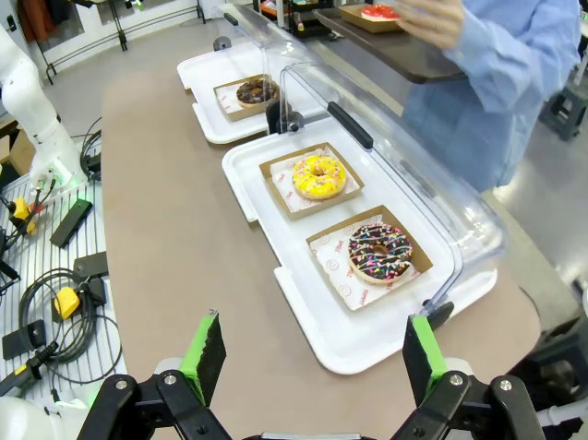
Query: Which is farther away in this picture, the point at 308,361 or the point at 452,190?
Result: Looks like the point at 308,361.
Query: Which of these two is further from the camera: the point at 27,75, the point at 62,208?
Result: The point at 62,208 sits farther back.
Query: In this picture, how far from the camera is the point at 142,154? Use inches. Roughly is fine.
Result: Maybe 27 inches.
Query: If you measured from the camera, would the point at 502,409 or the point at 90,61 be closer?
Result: the point at 502,409
